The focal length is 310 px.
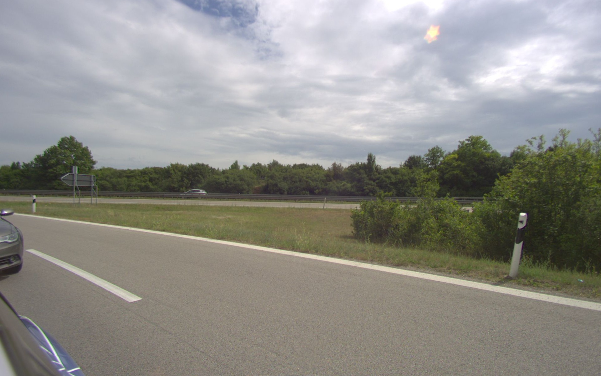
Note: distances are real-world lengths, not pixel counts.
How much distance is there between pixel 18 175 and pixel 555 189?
88.6 meters

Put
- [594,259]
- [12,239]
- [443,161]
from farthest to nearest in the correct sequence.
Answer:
[443,161] > [594,259] > [12,239]

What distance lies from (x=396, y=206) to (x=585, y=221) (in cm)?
644

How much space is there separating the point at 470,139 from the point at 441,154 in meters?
5.86

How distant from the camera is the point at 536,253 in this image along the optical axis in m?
10.1

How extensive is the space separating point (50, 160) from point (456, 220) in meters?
79.1

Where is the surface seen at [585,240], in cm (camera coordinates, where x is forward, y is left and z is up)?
(909, -843, -152)

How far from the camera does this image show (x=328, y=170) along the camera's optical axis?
209 ft

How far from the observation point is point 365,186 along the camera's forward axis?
191 feet

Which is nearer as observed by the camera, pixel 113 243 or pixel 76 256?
pixel 76 256

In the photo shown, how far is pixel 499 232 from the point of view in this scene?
1029cm

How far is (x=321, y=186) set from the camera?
201ft

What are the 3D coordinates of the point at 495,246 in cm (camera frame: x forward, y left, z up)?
(1071, -683, -198)

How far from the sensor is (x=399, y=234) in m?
13.9

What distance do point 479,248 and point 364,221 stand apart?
6022mm

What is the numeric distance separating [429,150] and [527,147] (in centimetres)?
5240

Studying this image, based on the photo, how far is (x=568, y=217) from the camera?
9777 mm

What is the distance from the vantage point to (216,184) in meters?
60.3

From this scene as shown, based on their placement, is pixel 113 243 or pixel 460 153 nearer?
pixel 113 243

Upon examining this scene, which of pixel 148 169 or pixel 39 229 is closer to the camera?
pixel 39 229

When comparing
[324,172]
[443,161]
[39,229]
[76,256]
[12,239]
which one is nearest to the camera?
[12,239]

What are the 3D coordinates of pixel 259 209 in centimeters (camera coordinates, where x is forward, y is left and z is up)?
(2789, 326, -198)

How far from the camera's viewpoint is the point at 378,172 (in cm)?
6229
